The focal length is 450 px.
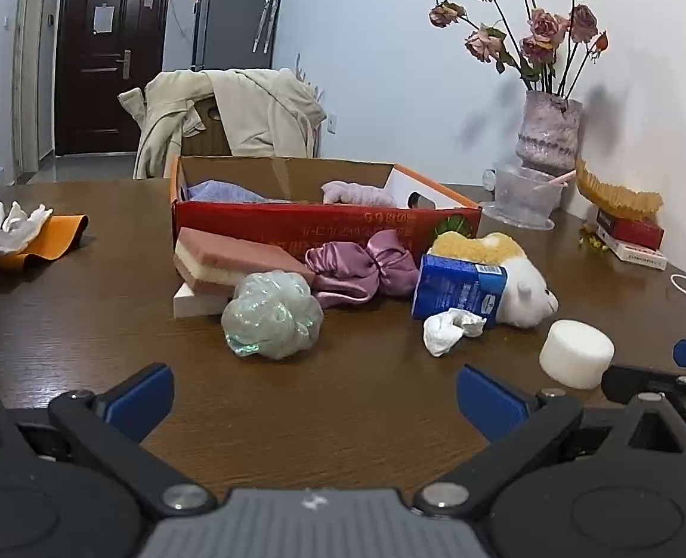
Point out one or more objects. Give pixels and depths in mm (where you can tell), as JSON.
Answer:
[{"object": "pink cloth", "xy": [357, 193], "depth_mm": 597}, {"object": "red box", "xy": [319, 223], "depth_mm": 420}, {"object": "lavender cloth", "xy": [223, 191]}]

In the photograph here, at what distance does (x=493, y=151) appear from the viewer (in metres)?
1.121

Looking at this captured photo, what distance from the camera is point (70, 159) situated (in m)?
3.862

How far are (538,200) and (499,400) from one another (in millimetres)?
699

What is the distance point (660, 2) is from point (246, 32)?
2865 mm

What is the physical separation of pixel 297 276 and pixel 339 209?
0.123m

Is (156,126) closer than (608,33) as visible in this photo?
No

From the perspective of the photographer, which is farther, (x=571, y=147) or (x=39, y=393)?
(x=571, y=147)

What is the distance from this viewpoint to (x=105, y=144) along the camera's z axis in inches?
161.81

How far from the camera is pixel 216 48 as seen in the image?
2775 millimetres

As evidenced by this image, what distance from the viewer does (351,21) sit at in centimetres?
179.8

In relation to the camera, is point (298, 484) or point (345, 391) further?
point (345, 391)

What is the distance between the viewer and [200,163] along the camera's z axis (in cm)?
57.3

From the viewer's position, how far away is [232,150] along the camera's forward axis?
3.979ft

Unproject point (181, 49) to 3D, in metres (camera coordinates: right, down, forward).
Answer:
(-1.706, -2.442, 4.074)

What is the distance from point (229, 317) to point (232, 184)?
1.003 feet

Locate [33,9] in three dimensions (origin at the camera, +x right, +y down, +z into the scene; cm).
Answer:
(-274.6, -238.9, 269.1)

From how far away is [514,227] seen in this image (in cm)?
70.9
